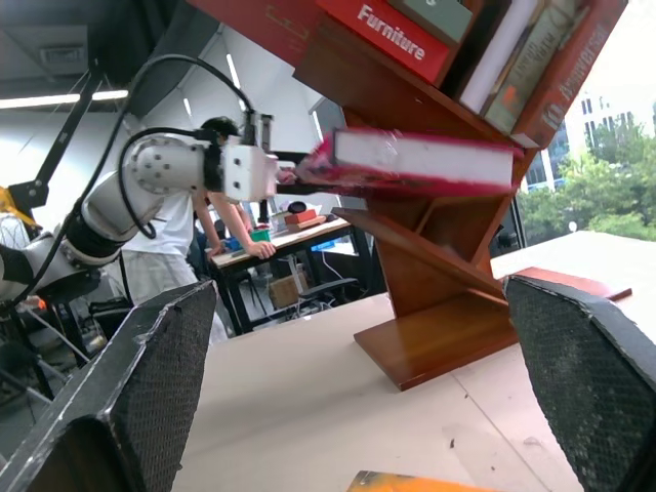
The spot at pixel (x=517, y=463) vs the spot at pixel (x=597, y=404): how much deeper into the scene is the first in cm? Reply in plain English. It's 20.2 centimeters farther away.
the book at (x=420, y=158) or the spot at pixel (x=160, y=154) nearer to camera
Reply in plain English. The closer one is the book at (x=420, y=158).
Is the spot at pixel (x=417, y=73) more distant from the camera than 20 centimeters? Yes
